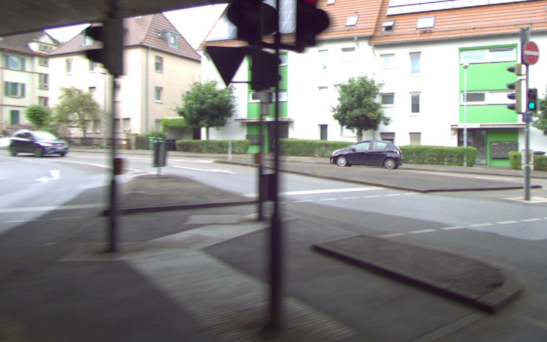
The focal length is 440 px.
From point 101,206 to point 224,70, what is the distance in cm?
381

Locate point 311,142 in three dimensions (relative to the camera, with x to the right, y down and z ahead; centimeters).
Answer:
(261, -185, 2933)

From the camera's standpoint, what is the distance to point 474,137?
93.8ft

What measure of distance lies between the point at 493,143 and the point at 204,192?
78.1ft

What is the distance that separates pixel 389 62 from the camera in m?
30.9

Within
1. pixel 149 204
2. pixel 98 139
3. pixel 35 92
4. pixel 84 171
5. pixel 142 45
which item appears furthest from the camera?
pixel 35 92

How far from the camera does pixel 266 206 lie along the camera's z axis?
9.10 m

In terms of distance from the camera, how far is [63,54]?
44.7 metres

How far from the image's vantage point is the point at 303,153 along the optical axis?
2983 cm

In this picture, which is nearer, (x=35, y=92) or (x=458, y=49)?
(x=458, y=49)

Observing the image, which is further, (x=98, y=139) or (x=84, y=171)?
(x=98, y=139)

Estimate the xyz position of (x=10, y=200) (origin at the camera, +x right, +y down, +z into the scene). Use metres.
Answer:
(-5.83, 0.61, 10.25)

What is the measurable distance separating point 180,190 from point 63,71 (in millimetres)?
40612

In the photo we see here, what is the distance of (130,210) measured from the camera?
8.40m

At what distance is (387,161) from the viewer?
72.8 feet

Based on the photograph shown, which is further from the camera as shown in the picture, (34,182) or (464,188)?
(34,182)

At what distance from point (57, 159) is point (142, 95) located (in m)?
17.0

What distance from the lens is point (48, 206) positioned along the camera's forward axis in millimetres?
9293

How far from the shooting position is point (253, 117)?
3546 centimetres

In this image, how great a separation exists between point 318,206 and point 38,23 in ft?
26.4

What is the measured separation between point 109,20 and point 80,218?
389cm

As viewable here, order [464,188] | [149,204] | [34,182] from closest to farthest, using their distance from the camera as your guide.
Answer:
[149,204] < [464,188] < [34,182]

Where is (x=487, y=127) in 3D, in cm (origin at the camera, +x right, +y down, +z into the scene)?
(1425, -277, 2835)
